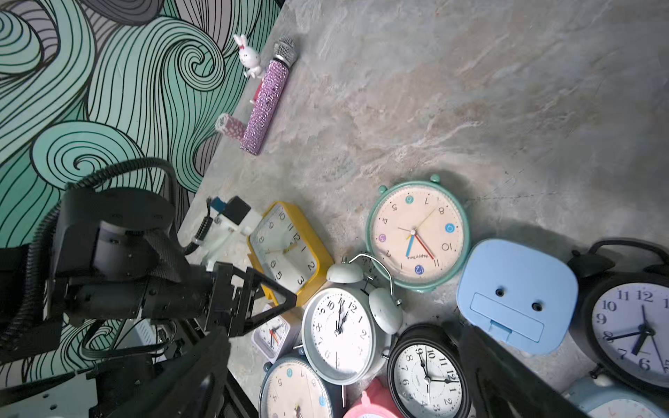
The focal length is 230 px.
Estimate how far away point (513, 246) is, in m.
0.236
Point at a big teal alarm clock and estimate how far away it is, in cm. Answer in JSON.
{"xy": [416, 221], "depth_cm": 29.1}
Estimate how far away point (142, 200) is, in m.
0.218
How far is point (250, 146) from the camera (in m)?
0.480
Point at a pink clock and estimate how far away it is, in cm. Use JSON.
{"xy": [373, 404], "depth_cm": 25.7}
